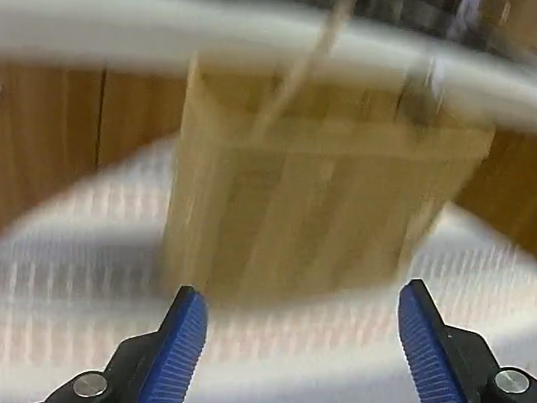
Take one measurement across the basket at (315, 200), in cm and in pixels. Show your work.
Real size: about 14.7 cm
Edges: (320, 295), (337, 78)
Size in pixels = sqrt((337 - 320)^2 + (295 - 78)^2) = 218 px
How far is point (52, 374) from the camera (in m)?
0.218
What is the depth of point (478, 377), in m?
0.082
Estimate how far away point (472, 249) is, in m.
0.434
